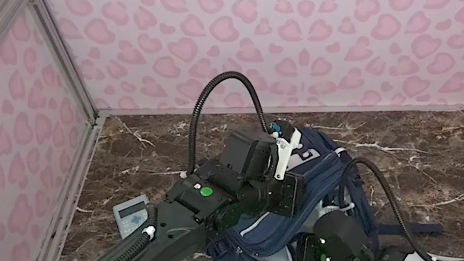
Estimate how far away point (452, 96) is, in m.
1.25
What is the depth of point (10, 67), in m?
0.94
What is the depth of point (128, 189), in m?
1.07
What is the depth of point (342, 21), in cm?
106.9
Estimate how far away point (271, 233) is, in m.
0.78
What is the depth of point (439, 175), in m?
1.09
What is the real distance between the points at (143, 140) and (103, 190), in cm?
16.8
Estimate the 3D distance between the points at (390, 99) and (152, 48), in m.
0.65
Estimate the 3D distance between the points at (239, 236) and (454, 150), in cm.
63.0
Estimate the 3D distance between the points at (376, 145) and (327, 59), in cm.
25.4
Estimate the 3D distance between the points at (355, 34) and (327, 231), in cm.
58.9
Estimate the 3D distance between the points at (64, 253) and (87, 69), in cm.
47.2
